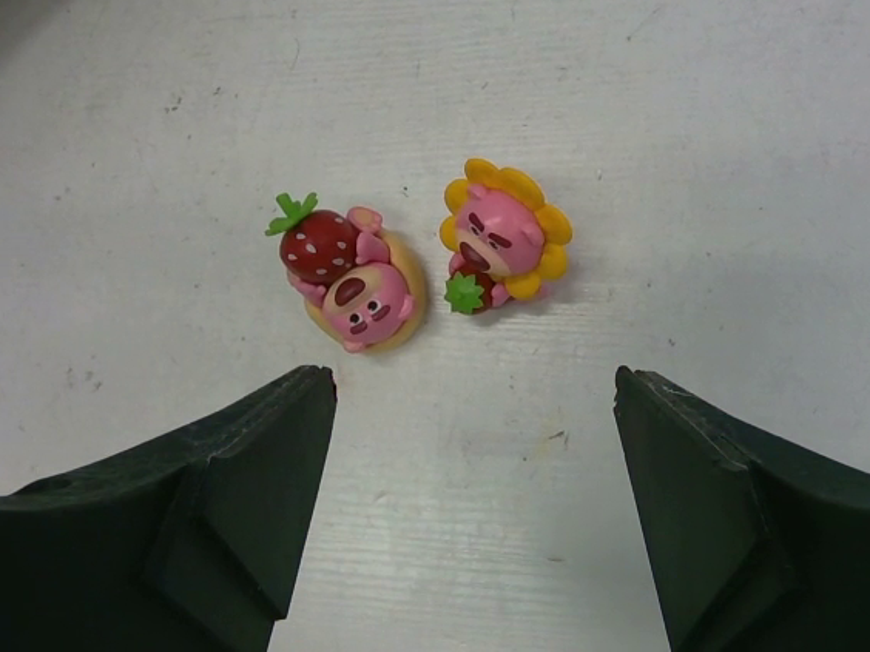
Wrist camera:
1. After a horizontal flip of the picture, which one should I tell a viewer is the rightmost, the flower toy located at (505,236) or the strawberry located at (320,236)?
the strawberry
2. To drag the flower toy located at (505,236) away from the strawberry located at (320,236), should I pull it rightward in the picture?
yes
